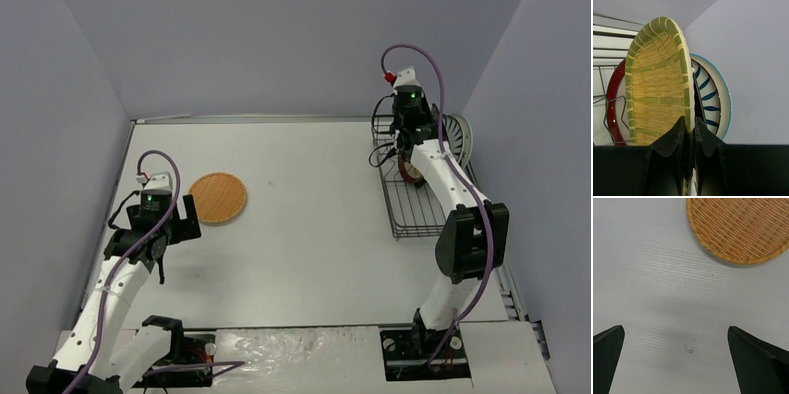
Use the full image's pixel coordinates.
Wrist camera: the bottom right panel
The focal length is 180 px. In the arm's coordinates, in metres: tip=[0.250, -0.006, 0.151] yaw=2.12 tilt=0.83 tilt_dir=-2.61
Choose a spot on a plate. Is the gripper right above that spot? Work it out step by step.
Plate: at (747, 225)
Where the gripper would land: (677, 314)
Gap right in the image: about 0.105 m
Gap up in the image: about 0.135 m
Image right, in the arm's axes = (cos(yaw), sin(yaw)) = (cos(2.12), sin(2.12)) = (-0.522, 0.853)
Image up, in the arm's axes = (-sin(yaw), cos(yaw)) = (-0.853, -0.522)
Move = gap right * image right + gap up * image up = 0.105 * (-0.522, 0.853) + 0.135 * (-0.853, -0.522) = (-0.170, 0.019) m
New position = tip + move = (0.250, -0.006) + (-0.170, 0.019) = (0.080, 0.013) m
Distance to move = sqrt((-0.170)^2 + 0.019^2) = 0.171 m
Lined up (within 0.02 m)? 0.171 >= 0.02, so no
